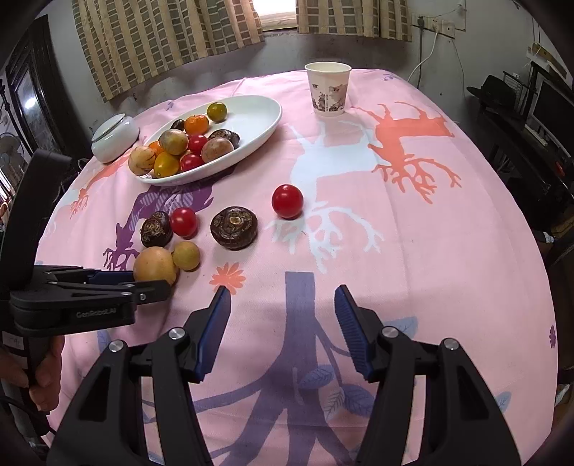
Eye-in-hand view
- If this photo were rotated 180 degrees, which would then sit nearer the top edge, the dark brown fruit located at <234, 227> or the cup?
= the dark brown fruit
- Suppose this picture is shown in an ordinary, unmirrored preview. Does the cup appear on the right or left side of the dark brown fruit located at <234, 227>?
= right
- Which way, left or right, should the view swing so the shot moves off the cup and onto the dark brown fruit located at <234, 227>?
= left
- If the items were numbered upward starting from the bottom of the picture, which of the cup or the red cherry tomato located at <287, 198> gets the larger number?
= the cup
